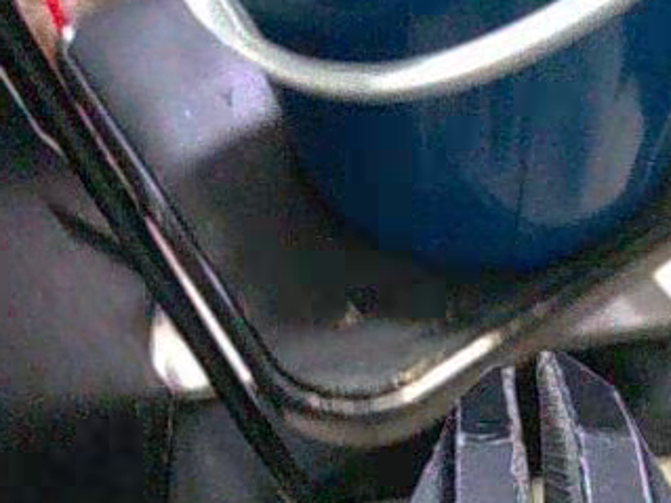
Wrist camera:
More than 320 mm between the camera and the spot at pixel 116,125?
Yes.
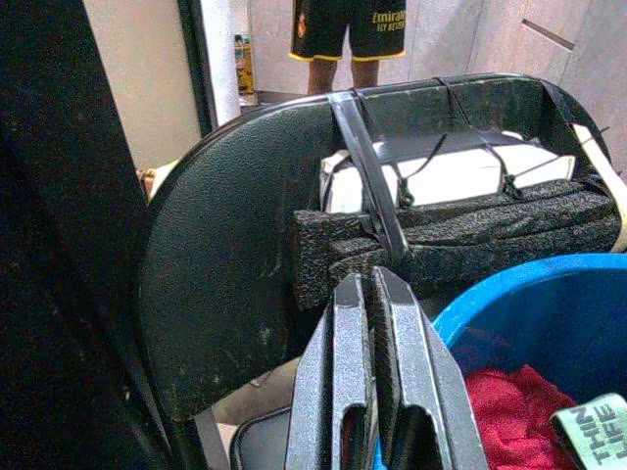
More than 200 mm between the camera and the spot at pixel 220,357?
Yes.
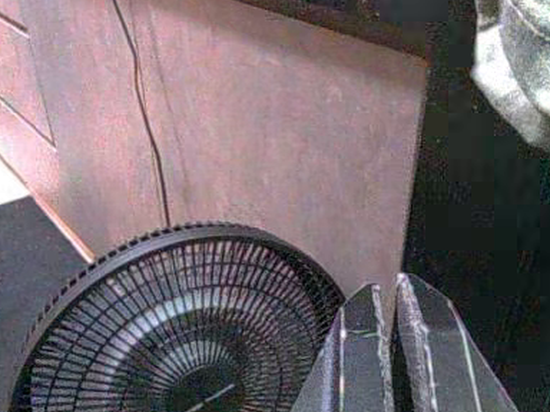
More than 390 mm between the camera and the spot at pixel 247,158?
Yes.
